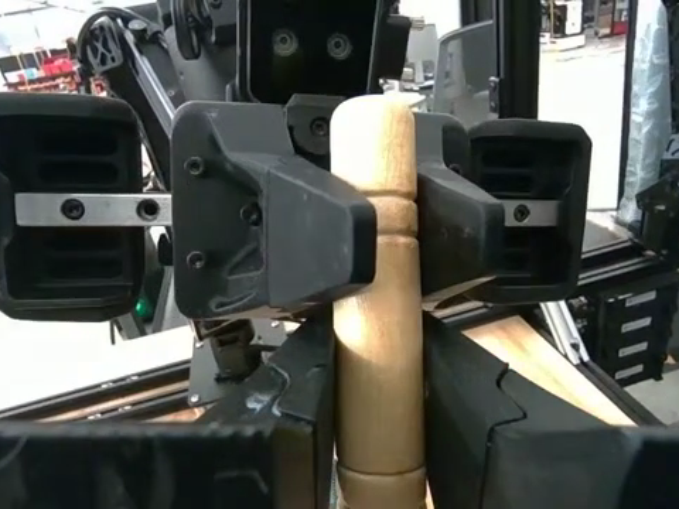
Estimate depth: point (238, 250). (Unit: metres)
0.125 metres.
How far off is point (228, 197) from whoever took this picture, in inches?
4.8 inches.
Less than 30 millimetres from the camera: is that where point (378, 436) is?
No.
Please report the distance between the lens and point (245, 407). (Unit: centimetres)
6.2 centimetres.
